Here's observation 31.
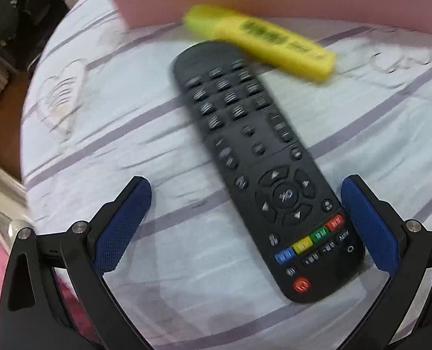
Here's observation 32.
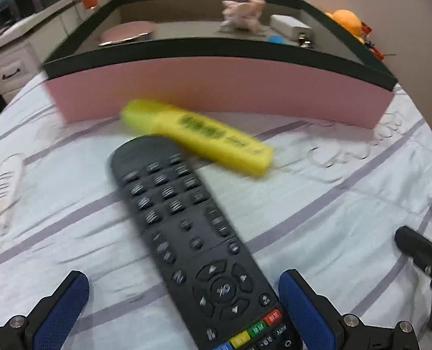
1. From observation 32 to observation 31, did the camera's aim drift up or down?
down
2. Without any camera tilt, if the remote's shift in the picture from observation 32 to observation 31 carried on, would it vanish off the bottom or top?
top
